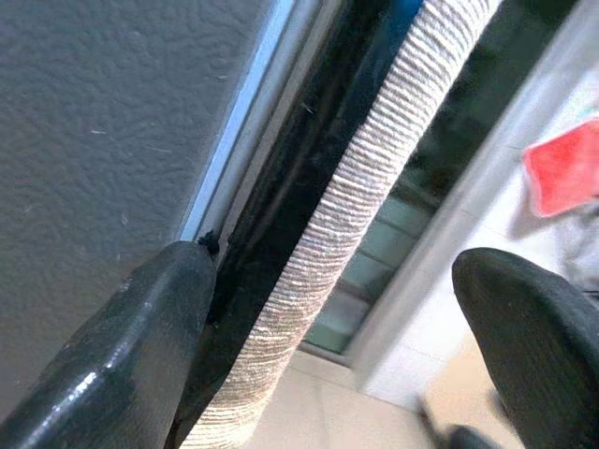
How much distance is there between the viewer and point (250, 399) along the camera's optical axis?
0.339 feet

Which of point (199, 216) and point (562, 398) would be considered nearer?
point (562, 398)

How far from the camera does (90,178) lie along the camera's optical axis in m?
0.097

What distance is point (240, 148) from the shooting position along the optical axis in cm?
9.6

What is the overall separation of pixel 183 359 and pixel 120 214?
0.043 meters

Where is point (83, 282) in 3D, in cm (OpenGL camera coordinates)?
(-6.4, -1.5, -10.8)

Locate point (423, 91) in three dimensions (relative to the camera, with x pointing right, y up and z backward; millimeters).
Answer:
(24, 28, -77)

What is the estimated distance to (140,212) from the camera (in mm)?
101

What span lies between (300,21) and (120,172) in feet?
0.190

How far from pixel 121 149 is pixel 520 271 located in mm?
96

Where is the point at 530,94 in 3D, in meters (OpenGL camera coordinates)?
(0.591, 0.365, -1.003)

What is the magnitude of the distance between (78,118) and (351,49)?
0.067 m

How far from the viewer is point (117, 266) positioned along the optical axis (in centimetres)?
10.7

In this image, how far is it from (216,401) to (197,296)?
0.096 feet

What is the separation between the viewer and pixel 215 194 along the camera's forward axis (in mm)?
100

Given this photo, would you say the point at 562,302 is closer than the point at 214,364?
Yes

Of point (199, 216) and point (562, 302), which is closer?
point (562, 302)

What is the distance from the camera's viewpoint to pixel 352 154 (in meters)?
0.081

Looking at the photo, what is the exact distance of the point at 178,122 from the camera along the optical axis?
0.306 feet

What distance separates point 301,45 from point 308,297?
59 millimetres

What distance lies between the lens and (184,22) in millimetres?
84
